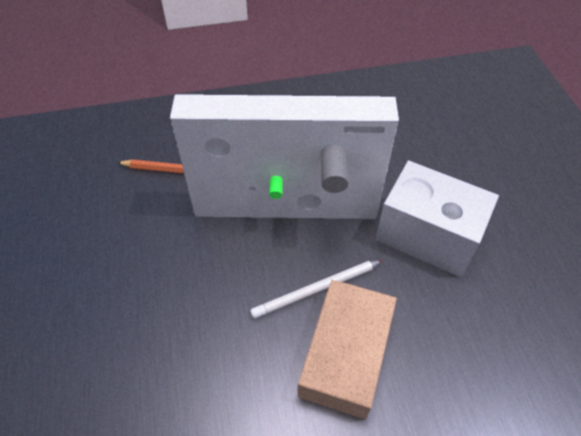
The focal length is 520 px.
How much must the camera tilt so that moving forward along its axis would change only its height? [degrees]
Approximately 36 deg.
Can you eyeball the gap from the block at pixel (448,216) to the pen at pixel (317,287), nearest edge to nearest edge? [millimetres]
Approximately 20 mm.
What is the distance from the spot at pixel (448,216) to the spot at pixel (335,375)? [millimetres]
Approximately 162 mm.
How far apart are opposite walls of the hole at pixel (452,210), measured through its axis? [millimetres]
Approximately 17 mm.
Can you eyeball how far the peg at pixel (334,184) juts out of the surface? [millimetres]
Approximately 32 mm.
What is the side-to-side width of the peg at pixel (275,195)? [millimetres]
Approximately 10 mm.
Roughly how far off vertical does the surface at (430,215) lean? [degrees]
Approximately 90 deg.
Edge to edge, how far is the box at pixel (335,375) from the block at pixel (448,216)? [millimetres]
Approximately 59 mm.
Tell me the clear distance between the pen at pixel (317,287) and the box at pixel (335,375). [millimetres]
Approximately 6 mm.
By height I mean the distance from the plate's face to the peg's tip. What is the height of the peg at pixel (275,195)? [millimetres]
Approximately 16 mm.
